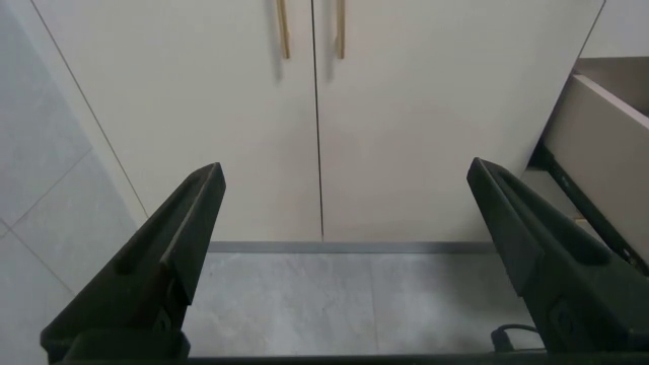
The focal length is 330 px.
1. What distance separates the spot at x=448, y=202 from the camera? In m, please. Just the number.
0.690
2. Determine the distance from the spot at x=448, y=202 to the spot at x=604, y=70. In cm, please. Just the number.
34.0
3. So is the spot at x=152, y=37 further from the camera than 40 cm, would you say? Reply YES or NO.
YES
